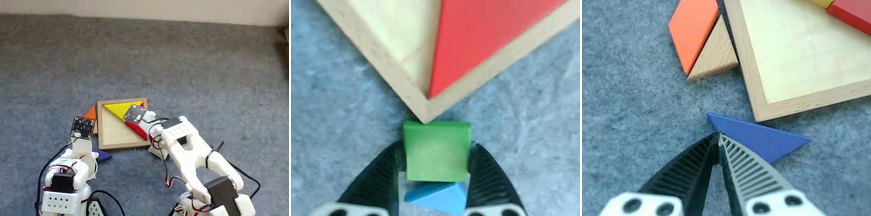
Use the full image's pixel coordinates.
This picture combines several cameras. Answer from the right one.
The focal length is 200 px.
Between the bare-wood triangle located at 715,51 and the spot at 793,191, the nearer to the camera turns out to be the spot at 793,191.
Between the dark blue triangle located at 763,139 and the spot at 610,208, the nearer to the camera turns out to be the spot at 610,208.
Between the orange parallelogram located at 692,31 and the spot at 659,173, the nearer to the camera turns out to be the spot at 659,173.
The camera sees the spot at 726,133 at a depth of 0.123 m.
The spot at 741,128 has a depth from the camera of 0.122 m.
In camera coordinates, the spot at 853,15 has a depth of 0.122 m.
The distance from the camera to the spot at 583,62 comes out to 0.141 m.
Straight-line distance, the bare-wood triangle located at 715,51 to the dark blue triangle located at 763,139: 0.062 m.
